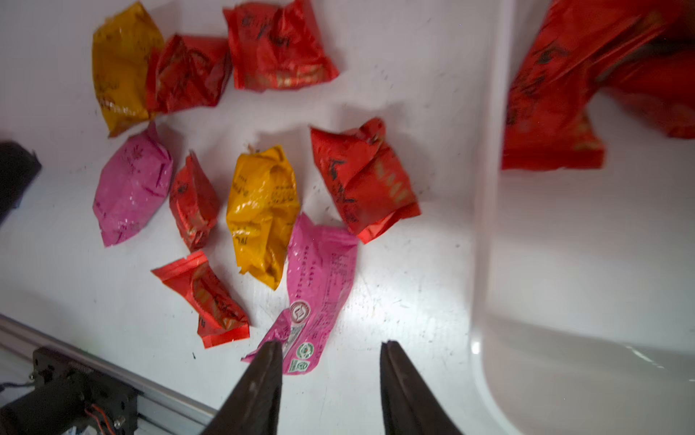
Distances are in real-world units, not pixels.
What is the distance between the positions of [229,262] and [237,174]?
9.4cm

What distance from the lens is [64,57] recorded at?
0.284 m

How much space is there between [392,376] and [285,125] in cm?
19.0

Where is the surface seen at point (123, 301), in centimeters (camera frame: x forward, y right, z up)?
(29.2, -25.8, -9.4)

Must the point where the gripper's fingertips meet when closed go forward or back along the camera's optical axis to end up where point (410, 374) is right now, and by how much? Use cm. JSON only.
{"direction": "back", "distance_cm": 2.1}

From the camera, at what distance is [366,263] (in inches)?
7.92

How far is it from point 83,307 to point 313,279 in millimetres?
348

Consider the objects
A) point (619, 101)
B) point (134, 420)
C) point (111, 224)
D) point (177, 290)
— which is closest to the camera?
point (619, 101)

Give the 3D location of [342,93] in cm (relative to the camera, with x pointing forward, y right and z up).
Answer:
(19.3, 0.3, 9.2)

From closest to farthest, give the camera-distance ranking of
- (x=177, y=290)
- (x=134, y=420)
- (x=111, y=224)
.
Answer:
(x=177, y=290), (x=111, y=224), (x=134, y=420)

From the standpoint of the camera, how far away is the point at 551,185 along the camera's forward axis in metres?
0.159

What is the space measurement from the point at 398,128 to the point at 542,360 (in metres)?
0.184

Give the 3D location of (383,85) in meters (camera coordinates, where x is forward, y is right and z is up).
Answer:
(0.184, 0.034, 0.093)

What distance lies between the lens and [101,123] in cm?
27.5

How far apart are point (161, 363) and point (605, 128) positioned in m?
0.443

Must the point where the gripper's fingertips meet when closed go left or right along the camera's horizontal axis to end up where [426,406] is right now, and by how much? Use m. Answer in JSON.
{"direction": "right", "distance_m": 0.022}

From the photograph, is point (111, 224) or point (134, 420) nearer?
point (111, 224)

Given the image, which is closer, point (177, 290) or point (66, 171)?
point (177, 290)

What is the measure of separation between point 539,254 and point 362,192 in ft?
0.412

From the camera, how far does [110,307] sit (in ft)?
0.983

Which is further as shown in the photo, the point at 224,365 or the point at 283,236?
the point at 224,365

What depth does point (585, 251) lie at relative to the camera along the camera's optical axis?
0.513 feet

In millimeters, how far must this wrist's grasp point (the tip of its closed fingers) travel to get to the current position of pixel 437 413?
42

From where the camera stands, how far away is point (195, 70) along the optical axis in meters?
0.195

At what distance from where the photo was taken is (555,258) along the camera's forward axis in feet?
0.530

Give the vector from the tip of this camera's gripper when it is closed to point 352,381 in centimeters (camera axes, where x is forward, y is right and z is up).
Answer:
(11.9, 1.2, -8.4)

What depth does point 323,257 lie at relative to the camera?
18.2cm
